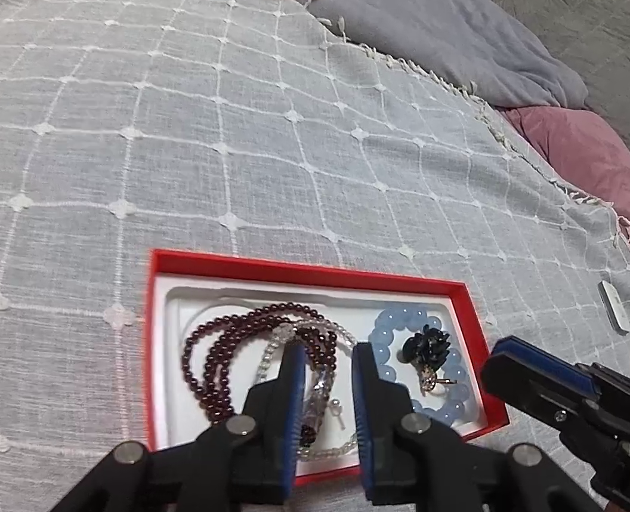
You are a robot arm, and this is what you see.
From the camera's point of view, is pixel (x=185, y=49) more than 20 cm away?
yes
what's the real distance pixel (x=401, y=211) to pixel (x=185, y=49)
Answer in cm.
28.2 cm
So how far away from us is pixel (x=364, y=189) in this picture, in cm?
The camera is 31.5 cm from pixel (x=364, y=189).
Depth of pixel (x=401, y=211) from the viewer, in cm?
I'd estimate 32.0 cm.
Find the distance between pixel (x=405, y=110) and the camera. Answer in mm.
Roughly 461 mm.
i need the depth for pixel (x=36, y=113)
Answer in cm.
Somewhere near 20.6 cm.
